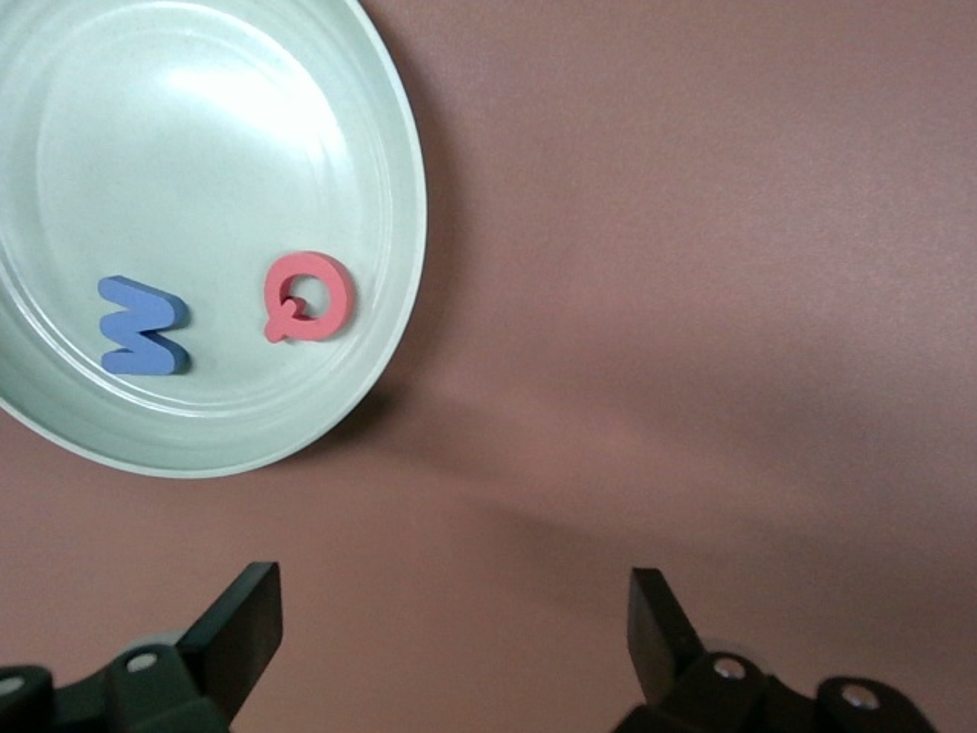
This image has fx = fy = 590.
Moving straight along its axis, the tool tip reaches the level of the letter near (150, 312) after 6.7cm.
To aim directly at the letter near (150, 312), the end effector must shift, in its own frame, up.
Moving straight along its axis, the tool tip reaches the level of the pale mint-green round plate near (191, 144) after 6.4cm.
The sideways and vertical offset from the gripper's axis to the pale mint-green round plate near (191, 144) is 10.1cm to the left and 14.1cm up.
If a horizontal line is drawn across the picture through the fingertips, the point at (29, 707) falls below it.
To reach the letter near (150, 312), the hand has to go left.
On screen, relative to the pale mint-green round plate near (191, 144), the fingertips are lower.
